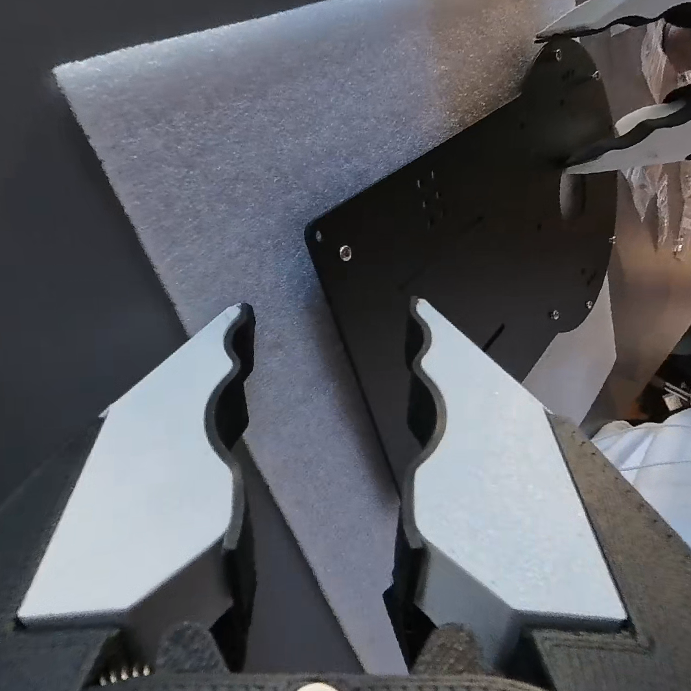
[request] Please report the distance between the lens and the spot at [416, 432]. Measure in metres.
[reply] about 0.112 m
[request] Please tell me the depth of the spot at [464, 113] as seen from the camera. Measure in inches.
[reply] about 9.3 in
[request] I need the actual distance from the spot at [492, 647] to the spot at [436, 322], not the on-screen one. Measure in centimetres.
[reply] about 7.0 cm
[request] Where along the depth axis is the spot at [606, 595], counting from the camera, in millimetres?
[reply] about 65 mm
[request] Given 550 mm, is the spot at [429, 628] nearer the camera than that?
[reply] yes
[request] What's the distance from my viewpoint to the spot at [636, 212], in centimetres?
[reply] about 43.8 cm
